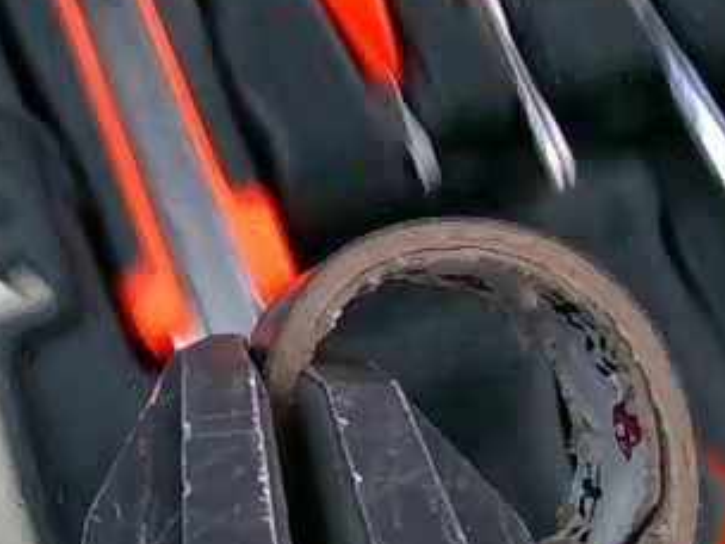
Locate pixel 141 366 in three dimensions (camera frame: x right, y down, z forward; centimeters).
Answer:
(-3.6, 1.5, 14.9)

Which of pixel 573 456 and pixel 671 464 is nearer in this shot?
pixel 671 464

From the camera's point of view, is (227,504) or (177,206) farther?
(177,206)

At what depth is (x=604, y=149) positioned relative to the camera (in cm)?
16.7

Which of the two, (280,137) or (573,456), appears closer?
(573,456)

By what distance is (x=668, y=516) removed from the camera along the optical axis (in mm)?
93

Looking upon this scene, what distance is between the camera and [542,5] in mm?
176

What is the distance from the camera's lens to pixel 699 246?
15.8 centimetres

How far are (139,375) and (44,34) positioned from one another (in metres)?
0.070

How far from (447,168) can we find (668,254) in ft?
0.124

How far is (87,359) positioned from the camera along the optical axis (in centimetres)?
14.7

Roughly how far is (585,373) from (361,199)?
0.067m

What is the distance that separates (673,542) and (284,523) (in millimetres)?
46

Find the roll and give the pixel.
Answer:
(535, 409)

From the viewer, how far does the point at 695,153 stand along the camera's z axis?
0.166 meters

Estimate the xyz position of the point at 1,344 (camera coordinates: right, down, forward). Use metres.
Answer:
(-0.058, 0.011, 0.144)

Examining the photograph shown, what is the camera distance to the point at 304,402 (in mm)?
84

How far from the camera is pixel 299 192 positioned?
16.4 centimetres
